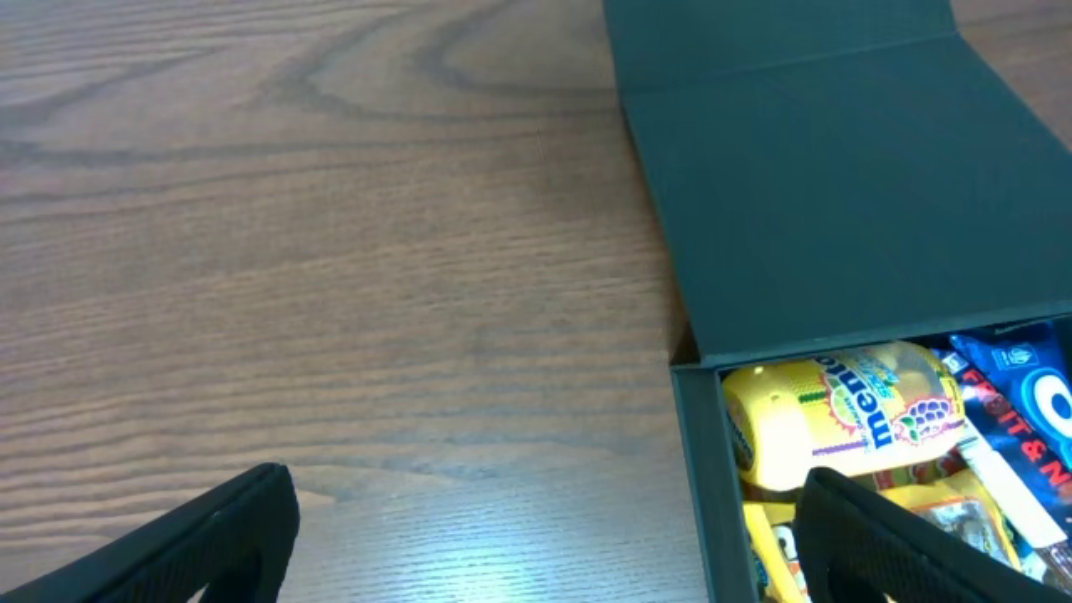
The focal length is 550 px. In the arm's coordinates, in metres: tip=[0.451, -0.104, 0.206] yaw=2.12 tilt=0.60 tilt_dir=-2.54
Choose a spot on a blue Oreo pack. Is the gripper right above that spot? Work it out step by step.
Blue Oreo pack: at (1017, 357)
Going straight down, the gripper lands at: (552, 415)
Offset right in the image: about 0.220 m
Offset up in the image: about 0.030 m
Image right, in the arm's axes = (cos(yaw), sin(yaw)) = (cos(2.12), sin(2.12)) = (-0.522, 0.853)
Image up, in the arm's axes = (-sin(yaw), cos(yaw)) = (-0.853, -0.522)
Move = offset right * image right + offset up * image up = 0.220 * (-0.522, 0.853) + 0.030 * (-0.853, -0.522) = (-0.140, 0.172) m
New position = tip + move = (0.451, -0.104) + (-0.140, 0.172) = (0.311, 0.068) m
Distance to move = sqrt((-0.140)^2 + 0.172^2) = 0.222 m
Lined up (within 0.02 m)? 0.222 >= 0.02, so no
